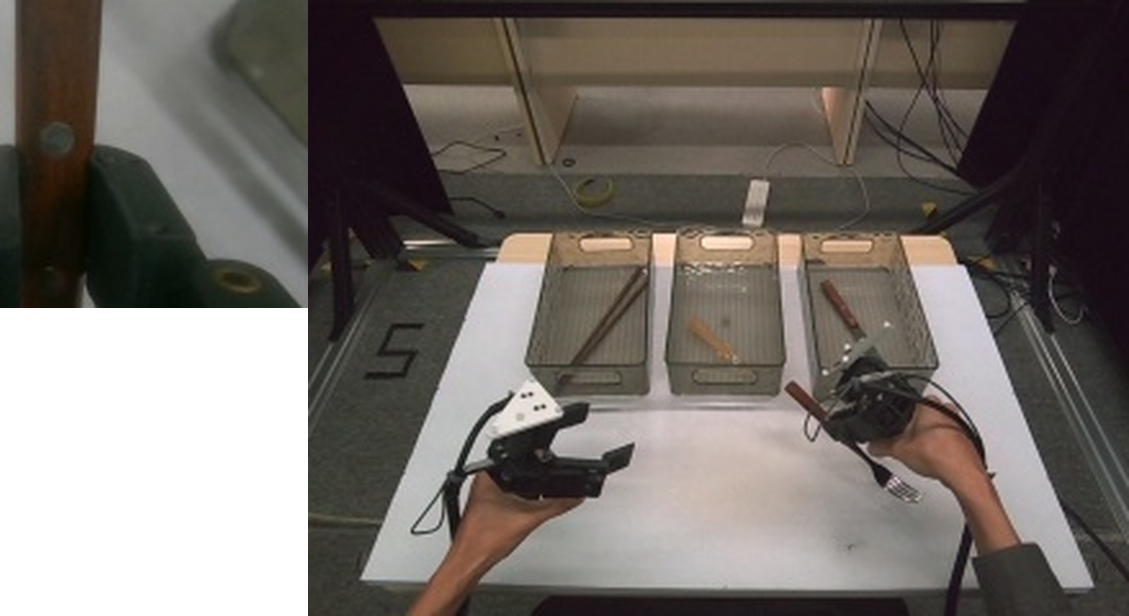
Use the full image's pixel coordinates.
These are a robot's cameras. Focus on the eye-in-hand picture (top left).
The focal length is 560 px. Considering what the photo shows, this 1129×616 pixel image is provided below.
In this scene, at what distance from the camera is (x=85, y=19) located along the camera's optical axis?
7.8 cm

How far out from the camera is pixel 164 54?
0.172 meters

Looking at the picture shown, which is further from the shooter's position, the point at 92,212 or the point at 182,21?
the point at 182,21

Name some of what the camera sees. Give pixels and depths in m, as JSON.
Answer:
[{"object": "fork", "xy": [59, 39], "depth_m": 0.078}]

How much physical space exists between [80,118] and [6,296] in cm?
2.8

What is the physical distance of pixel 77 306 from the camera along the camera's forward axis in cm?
9.1

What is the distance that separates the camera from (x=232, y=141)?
0.174 metres

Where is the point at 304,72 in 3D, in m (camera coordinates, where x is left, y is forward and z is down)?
(-0.035, 0.150, -0.020)

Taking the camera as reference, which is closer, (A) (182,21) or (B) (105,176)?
(B) (105,176)

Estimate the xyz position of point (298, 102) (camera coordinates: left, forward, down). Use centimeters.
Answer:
(-3.7, 16.3, -1.4)

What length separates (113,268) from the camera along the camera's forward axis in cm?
7.8

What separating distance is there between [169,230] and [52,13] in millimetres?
34

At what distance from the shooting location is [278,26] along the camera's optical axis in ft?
0.472

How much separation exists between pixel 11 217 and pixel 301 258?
12.0 cm

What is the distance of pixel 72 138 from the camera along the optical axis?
0.270 ft

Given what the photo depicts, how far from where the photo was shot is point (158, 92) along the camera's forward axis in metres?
0.170

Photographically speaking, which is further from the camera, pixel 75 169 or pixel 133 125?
pixel 133 125
